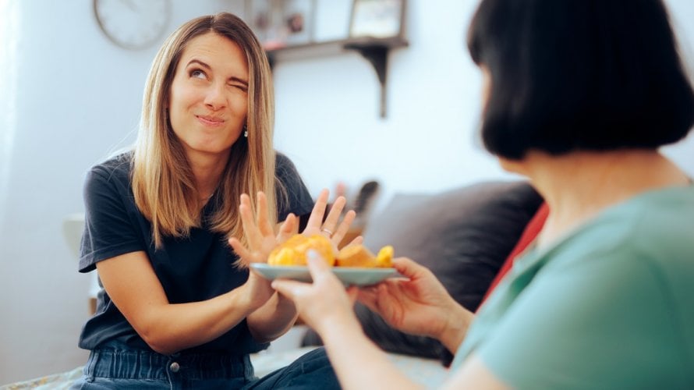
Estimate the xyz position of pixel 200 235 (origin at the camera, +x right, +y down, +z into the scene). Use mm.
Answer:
(-303, 85, 1590)

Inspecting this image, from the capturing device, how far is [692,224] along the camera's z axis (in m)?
0.73

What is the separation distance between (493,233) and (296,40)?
155cm

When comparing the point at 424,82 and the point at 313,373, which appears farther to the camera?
the point at 424,82

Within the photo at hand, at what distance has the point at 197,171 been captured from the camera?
1645 mm

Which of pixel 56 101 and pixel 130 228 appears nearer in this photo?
pixel 130 228

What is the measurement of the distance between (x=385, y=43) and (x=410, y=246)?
0.92 metres

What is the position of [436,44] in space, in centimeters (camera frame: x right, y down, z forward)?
(32, -55, 279)

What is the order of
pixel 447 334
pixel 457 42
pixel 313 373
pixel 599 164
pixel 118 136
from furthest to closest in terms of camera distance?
1. pixel 118 136
2. pixel 457 42
3. pixel 313 373
4. pixel 447 334
5. pixel 599 164

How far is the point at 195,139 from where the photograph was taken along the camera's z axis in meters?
1.58

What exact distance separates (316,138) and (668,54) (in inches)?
100

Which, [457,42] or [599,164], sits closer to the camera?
[599,164]

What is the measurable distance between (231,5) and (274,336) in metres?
2.38

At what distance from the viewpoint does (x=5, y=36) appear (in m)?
2.81

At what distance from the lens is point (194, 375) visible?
150cm

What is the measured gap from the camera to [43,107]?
9.64ft

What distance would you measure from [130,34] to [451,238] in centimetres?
178

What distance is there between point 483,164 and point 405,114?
0.41m

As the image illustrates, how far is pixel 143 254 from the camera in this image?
1500 mm

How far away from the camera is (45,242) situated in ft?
9.68

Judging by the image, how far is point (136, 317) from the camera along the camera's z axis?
1443 mm

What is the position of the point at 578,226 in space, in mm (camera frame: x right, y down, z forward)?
(240, 33, 797)

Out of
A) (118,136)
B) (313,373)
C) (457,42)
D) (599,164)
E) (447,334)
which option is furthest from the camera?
(118,136)
